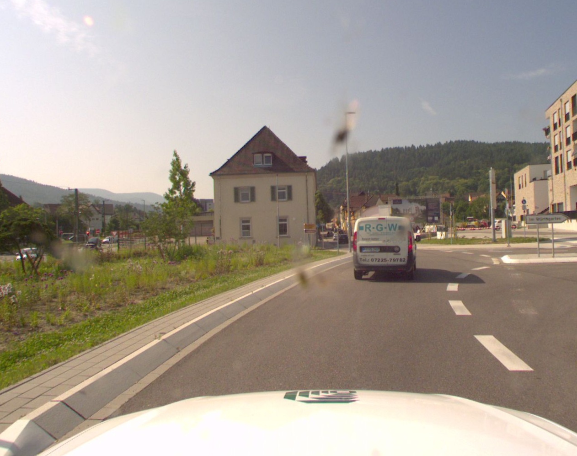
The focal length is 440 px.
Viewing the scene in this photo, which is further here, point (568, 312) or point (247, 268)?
point (247, 268)

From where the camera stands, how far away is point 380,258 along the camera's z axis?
12202 mm

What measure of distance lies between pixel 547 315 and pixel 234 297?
5.70 meters

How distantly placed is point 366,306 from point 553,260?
13090mm

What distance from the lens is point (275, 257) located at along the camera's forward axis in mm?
22162

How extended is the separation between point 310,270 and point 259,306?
21.1ft

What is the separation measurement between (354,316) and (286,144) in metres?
46.7

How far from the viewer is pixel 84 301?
33.8ft

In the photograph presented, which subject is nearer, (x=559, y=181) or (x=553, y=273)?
(x=553, y=273)

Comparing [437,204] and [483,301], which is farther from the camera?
[437,204]

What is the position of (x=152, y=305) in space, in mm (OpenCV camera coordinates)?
(-2873, 1629, 9657)

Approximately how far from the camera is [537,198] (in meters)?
73.8

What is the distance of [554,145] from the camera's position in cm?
6125

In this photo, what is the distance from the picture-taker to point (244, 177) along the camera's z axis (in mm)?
50765

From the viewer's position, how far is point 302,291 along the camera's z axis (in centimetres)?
1080

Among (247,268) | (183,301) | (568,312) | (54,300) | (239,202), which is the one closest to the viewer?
(568,312)

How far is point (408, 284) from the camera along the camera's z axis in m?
11.6

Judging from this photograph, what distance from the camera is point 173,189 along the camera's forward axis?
25640 millimetres

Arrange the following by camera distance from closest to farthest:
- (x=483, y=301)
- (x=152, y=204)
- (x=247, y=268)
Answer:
1. (x=483, y=301)
2. (x=247, y=268)
3. (x=152, y=204)

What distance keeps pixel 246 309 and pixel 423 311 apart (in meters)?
3.27

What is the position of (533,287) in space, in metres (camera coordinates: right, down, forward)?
(6.01, 1.43, 10.50)

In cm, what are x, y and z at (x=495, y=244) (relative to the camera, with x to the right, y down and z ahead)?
(1559, 118, 3237)

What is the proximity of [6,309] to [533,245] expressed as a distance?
96.3 ft
